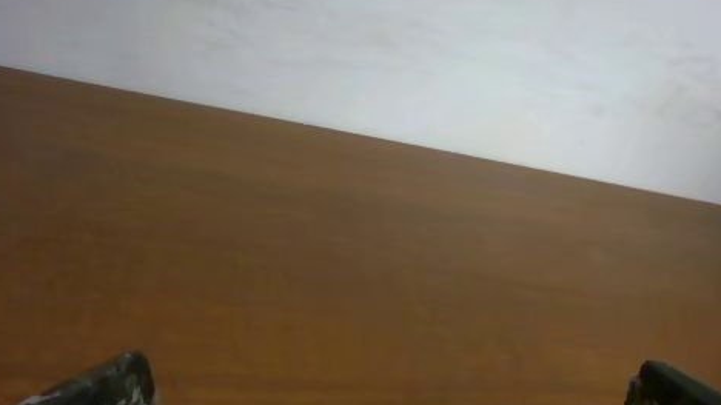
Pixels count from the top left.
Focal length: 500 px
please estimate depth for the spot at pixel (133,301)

0.326 meters

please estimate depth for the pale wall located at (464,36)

0.579 meters

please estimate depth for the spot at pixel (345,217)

0.464 meters

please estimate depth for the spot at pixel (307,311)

0.350 meters

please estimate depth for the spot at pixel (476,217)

0.521 meters

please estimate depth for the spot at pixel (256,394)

0.286 meters

